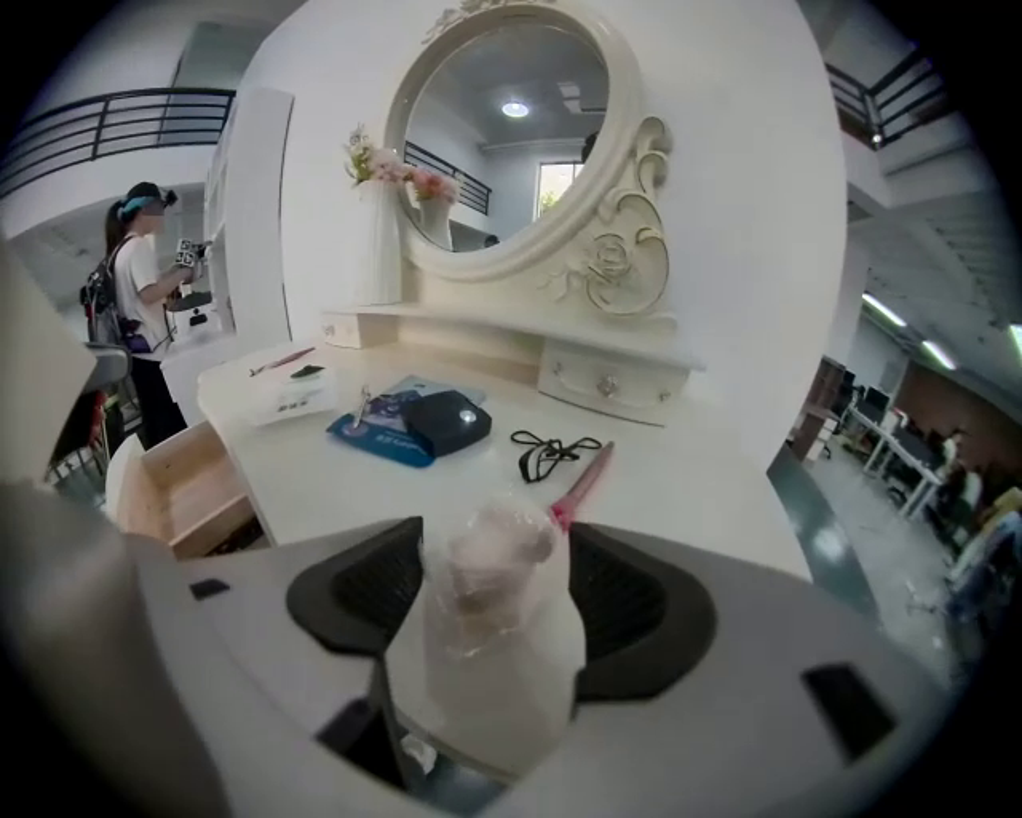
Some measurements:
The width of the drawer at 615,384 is 6.9 centimetres.
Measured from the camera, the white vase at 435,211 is 39.4 centimetres away.
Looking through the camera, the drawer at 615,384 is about 25.4 centimetres away.
